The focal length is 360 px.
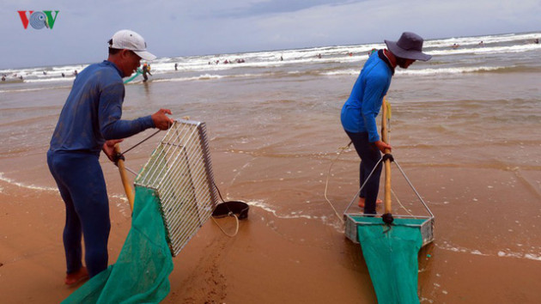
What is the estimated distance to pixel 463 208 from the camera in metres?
4.04

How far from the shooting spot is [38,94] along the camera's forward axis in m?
22.3

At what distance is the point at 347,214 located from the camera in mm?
3350

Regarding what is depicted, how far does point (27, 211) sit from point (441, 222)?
481cm

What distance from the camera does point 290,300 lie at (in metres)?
2.69

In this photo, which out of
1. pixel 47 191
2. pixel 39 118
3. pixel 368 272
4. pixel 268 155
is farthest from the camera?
pixel 39 118

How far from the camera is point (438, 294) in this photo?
2.69m

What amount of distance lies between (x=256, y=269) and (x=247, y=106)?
9.07m

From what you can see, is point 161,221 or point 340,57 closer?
point 161,221

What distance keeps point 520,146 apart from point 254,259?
16.9 ft

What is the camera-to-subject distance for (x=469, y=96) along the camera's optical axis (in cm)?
1070

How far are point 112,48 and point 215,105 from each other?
34.2ft

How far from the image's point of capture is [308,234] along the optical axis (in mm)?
3691

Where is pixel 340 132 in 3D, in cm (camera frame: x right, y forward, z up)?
(147, 765, 41)

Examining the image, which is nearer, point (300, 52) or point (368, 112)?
point (368, 112)

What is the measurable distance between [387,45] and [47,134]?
8.98 metres

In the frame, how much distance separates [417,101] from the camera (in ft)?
34.7

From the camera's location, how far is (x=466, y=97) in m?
10.6

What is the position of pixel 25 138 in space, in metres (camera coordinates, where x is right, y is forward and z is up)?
(-5.98, 8.88, 0.32)

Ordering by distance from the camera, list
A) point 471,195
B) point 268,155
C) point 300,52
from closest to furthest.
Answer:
point 471,195 → point 268,155 → point 300,52

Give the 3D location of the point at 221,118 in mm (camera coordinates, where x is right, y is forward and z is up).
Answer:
(-1387, 10219, 953)

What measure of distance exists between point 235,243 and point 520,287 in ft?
7.73
